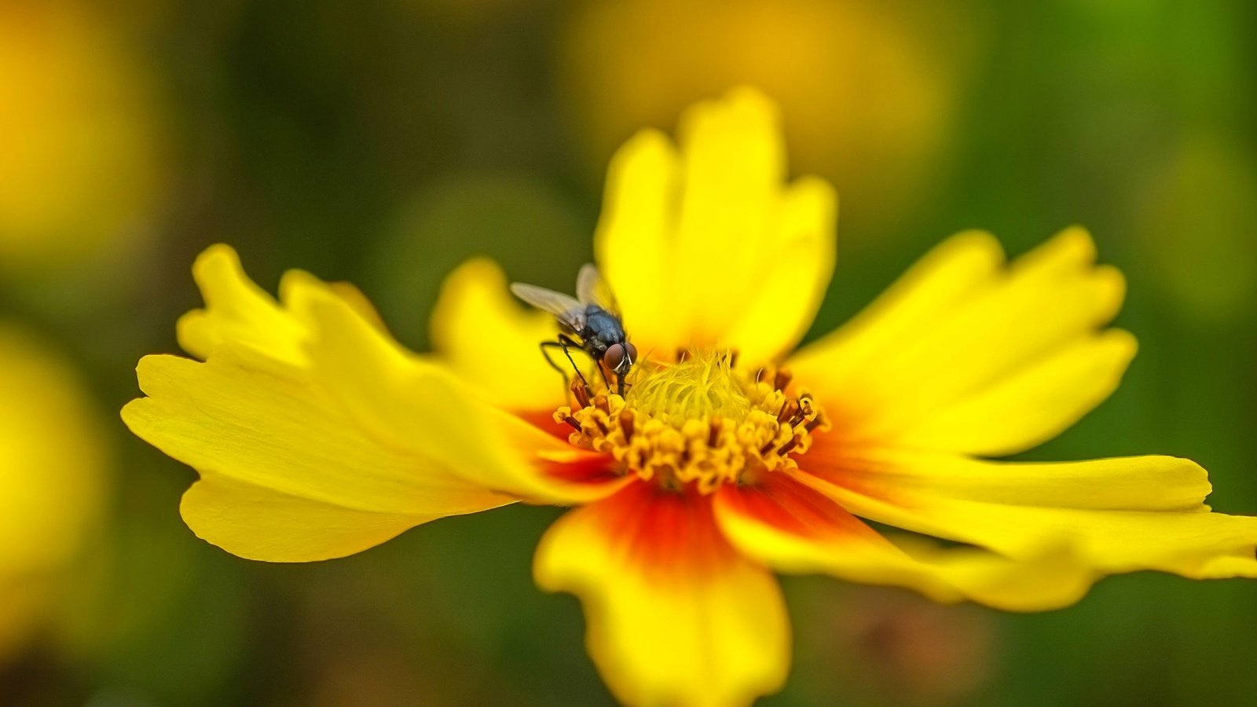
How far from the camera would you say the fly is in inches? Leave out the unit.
3.4
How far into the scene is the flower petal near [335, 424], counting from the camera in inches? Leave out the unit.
2.8
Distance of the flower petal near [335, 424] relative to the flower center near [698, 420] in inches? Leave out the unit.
0.6
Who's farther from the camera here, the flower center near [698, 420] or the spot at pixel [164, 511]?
spot at pixel [164, 511]
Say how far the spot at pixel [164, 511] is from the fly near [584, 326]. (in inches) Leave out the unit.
1.3
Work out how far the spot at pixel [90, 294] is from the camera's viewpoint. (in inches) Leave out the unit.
4.6
